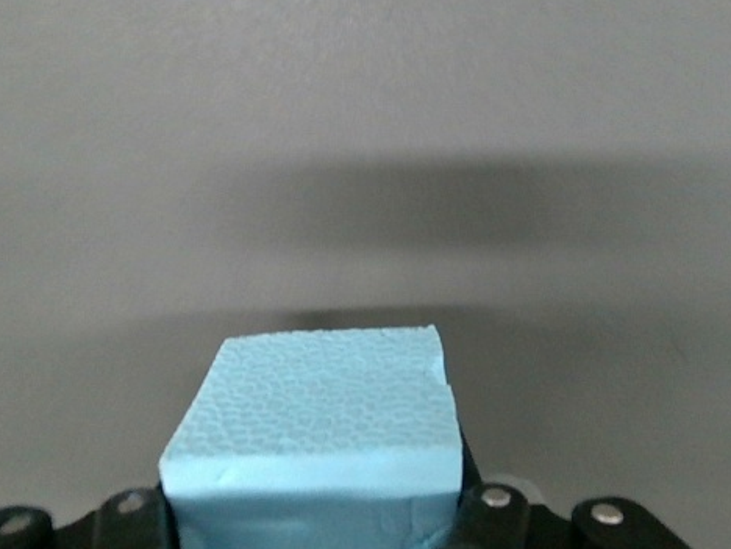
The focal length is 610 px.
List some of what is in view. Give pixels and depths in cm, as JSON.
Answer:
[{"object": "block", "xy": [319, 409], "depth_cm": 12.9}]

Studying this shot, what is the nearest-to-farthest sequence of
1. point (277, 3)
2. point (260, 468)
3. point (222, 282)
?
1. point (260, 468)
2. point (277, 3)
3. point (222, 282)

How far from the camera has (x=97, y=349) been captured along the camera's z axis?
0.713 ft

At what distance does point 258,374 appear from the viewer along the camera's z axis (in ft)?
0.47

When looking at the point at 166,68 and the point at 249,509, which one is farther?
the point at 166,68

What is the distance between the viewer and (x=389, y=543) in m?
0.12

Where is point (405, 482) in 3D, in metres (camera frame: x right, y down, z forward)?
(0.008, 0.039, 0.116)

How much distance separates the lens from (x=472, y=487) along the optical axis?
123 millimetres

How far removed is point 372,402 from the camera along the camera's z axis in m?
0.13

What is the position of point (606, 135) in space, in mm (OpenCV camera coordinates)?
(79, -45, 194)

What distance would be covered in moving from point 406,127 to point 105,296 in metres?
0.12

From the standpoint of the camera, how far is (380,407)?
129 mm

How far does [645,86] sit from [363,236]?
103 millimetres

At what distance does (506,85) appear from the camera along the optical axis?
0.621ft

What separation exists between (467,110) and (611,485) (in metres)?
0.15

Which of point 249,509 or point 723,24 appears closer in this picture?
point 249,509

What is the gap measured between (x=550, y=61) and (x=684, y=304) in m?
0.10

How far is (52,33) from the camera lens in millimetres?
184
